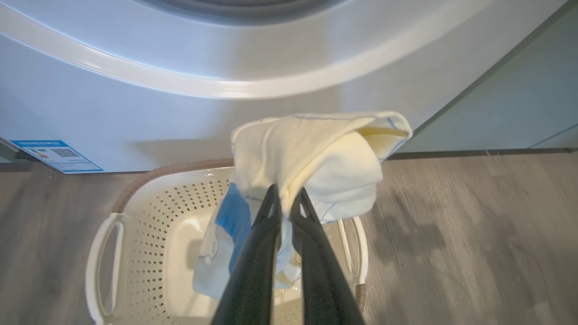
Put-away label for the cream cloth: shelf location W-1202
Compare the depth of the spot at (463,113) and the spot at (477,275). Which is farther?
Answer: The spot at (477,275)
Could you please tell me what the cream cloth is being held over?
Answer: A basket
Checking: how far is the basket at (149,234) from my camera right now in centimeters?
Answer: 33.5 cm
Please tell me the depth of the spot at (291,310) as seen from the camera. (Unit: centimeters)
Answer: 36.0 cm
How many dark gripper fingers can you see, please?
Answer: Two
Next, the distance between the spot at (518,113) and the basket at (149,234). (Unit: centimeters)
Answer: 65.0 cm
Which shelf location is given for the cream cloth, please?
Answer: W-1202
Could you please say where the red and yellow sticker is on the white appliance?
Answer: The sticker is blue and white, at lower left.
